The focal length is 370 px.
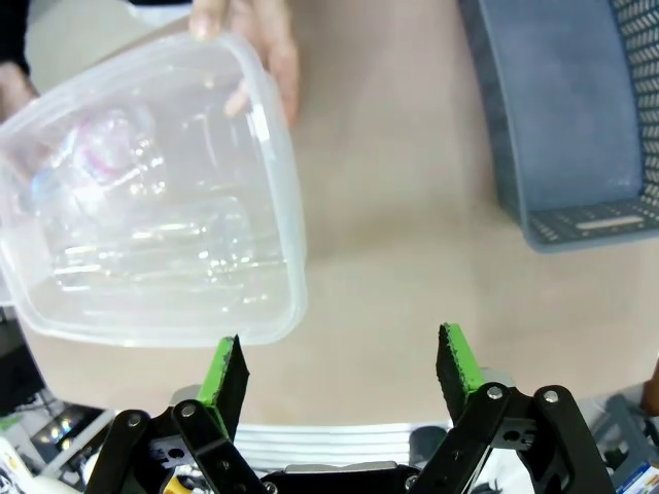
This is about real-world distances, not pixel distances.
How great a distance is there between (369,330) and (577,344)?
0.924 ft

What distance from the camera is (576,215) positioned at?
333 mm

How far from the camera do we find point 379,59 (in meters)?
0.366

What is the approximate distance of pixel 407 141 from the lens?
38.7 cm

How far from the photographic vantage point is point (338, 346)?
0.472 metres

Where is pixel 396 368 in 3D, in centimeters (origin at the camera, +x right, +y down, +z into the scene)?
(8.7, 14.7, 46.6)

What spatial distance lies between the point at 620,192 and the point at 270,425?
1.916 ft

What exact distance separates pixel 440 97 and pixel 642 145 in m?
0.264

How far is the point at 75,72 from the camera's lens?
43.8cm

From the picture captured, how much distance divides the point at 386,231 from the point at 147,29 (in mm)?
423

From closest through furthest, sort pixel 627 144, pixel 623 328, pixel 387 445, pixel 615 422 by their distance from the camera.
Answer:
pixel 627 144 < pixel 623 328 < pixel 387 445 < pixel 615 422

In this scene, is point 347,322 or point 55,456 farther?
point 55,456

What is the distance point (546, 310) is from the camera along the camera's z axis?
1.333 ft

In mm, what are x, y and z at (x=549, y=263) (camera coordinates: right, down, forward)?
(259, 11, 391)

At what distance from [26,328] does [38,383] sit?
1127 millimetres

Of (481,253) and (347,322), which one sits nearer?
(481,253)

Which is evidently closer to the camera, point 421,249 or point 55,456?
point 421,249

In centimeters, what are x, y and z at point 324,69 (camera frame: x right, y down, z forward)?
(-0.5, -20.5, 38.0)

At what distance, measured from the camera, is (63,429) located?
5.537 feet

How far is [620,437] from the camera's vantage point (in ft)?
3.728

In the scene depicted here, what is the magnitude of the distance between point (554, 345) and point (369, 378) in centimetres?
25.1

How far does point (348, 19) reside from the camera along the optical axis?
0.358 m

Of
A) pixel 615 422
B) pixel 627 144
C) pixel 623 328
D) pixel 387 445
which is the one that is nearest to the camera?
pixel 627 144
